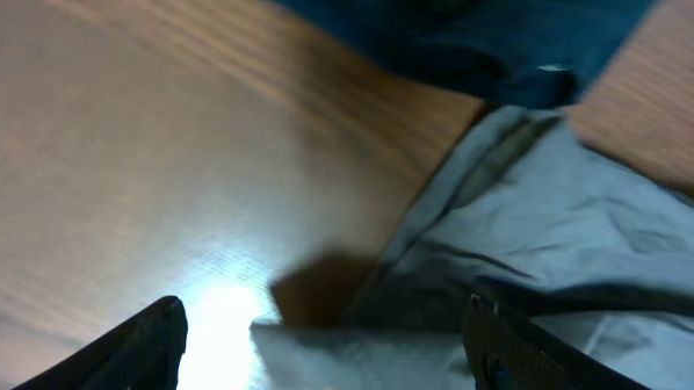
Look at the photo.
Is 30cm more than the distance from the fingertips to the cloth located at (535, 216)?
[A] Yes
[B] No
[A]

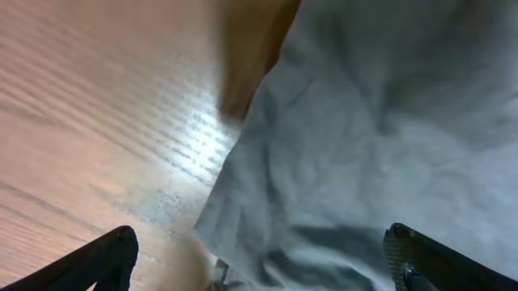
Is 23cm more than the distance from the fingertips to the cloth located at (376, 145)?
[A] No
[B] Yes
[B]

